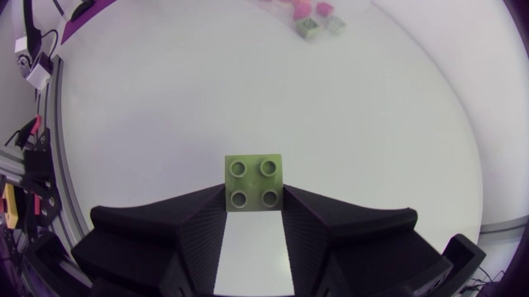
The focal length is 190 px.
Input: Measure the width of the light green brick at (252, 170) from the image. No need to be exact. Reply in plain English.
Output: To fit around the light green brick at (252, 170), the fingers should spread 0.03 meters.
Input: If I'm looking through this camera, how far away is the light green brick at (252, 170)? No need to be exact. Reply in plain English.
Output: Along the camera's viewing axis, the light green brick at (252, 170) is 0.10 meters out.
